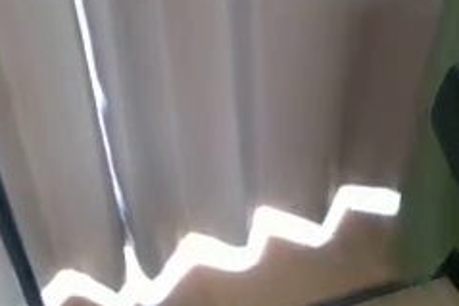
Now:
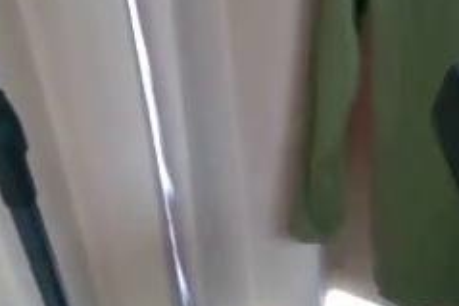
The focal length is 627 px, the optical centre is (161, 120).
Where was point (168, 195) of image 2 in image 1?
[101, 108]
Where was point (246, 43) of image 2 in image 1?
out of view
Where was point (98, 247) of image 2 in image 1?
[40, 160]
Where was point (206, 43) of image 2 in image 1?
out of view
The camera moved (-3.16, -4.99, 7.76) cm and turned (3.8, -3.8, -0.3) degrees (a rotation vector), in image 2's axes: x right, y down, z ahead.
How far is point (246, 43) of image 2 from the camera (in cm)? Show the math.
In image 1: out of view, so can't triangulate
Estimated depth: about 66.9 cm
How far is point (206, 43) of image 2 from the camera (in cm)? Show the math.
In image 1: out of view, so can't triangulate
Estimated depth: about 66.5 cm
